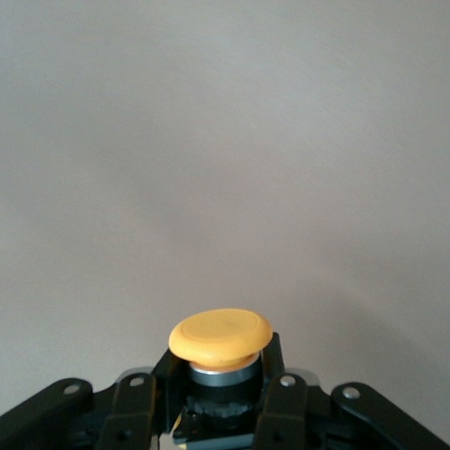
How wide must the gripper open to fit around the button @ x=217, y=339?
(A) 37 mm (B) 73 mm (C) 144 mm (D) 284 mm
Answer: (A) 37 mm
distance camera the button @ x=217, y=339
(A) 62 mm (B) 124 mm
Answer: (B) 124 mm
